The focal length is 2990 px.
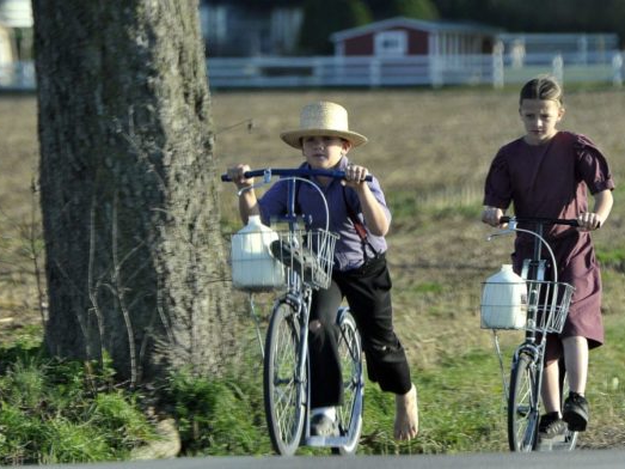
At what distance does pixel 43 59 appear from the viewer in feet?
48.0

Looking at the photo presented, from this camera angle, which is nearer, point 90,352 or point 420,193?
point 90,352

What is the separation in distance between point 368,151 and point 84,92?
128 feet

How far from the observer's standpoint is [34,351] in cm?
1504

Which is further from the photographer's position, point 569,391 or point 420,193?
point 420,193

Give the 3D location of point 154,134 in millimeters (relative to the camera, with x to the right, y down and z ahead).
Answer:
(-756, -478, 14354)

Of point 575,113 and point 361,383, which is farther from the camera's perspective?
point 575,113

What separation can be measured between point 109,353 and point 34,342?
211 centimetres

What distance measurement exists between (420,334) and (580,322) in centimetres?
596

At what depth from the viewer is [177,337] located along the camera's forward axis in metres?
14.5

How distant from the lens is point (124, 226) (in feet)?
47.2

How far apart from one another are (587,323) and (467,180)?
27544 mm

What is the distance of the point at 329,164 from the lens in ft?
44.3

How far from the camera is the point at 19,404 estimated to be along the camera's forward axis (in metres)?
13.8

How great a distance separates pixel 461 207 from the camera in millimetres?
34838

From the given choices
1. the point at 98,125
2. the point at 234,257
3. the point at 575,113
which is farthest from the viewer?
the point at 575,113

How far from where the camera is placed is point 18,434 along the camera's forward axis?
13.3 metres

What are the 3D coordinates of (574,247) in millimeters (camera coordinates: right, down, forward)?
(1236, 59, 14137)

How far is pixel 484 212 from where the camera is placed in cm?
1390

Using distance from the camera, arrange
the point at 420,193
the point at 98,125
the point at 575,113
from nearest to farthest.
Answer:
the point at 98,125 → the point at 420,193 → the point at 575,113

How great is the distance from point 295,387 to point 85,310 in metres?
2.13

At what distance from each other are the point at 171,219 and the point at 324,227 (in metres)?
1.35

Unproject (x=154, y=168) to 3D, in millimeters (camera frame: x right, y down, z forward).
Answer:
(-757, -318, 14370)
